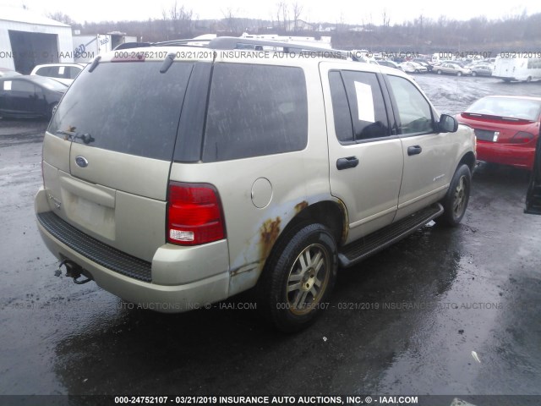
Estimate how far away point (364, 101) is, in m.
3.473
